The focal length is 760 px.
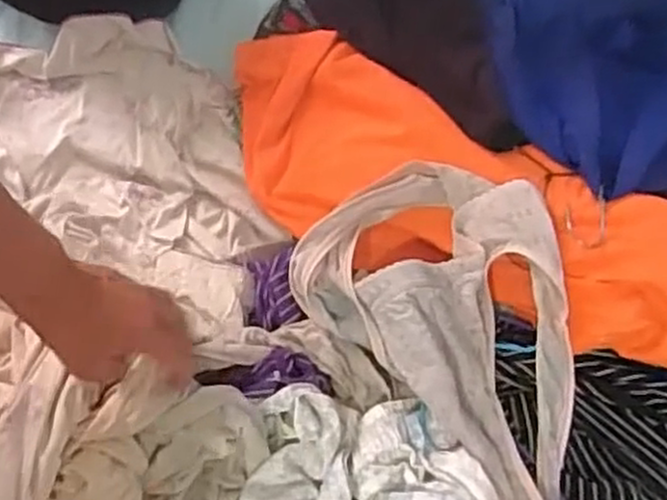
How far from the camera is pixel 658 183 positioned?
69.4cm

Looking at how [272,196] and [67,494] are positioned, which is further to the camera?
[272,196]

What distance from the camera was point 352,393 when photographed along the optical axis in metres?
0.668

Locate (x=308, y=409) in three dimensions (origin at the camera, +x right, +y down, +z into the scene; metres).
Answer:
(-0.021, 0.128, 0.626)

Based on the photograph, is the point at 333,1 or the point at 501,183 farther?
the point at 333,1

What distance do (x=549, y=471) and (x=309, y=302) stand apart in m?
0.249

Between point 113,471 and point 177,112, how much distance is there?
336 mm

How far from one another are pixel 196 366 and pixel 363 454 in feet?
0.504

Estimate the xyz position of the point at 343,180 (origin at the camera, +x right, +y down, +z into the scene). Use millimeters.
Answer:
(9, -65, 705)

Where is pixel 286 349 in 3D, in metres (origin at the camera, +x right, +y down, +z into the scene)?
(-0.040, 0.082, 0.638)

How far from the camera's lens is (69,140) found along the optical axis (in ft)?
2.312

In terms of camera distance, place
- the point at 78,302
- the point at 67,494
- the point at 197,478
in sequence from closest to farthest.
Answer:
the point at 78,302, the point at 67,494, the point at 197,478

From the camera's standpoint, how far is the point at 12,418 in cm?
54.7

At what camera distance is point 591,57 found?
0.732 m

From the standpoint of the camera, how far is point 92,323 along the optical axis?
49.9cm

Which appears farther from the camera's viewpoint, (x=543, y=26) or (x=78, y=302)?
(x=543, y=26)

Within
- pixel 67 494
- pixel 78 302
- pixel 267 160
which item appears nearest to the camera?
pixel 78 302

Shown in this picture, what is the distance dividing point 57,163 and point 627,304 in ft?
1.719

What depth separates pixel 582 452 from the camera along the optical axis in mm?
702

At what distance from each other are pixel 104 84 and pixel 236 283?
0.848ft

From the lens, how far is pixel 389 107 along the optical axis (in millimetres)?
721

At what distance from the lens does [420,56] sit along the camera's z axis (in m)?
0.721

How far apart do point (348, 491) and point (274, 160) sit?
11.87 inches
